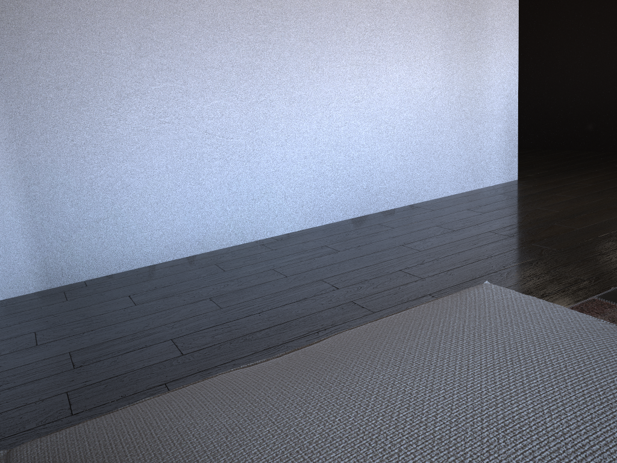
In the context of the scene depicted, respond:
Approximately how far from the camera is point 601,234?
2631mm

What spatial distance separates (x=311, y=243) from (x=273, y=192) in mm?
407

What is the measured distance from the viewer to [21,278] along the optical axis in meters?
2.57

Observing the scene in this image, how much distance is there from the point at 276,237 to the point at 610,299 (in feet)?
5.92

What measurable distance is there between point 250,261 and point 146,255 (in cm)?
57

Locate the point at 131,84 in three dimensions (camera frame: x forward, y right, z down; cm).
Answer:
(265, -88, -75)

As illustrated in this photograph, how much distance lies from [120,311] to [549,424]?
1935mm

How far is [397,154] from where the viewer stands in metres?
3.55

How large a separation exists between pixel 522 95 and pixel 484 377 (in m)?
5.65

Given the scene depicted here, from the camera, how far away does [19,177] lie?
8.16 ft

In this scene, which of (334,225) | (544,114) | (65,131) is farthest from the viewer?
(544,114)

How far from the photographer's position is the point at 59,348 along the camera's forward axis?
195 cm

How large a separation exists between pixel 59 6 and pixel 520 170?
12.0ft

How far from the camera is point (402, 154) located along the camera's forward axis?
11.7ft

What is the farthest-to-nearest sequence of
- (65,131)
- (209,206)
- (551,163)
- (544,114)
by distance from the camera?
(544,114) → (551,163) → (209,206) → (65,131)

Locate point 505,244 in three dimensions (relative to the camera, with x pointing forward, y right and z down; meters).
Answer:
(2.63, 0.97, 0.05)

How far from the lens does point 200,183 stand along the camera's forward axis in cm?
292

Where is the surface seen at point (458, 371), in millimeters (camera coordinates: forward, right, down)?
(771, 216, 197)

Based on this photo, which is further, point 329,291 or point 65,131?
point 65,131

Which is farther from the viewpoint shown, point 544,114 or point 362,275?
point 544,114

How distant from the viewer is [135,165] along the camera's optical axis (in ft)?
8.97

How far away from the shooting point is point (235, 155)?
9.81 ft

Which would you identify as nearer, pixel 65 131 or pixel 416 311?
pixel 416 311
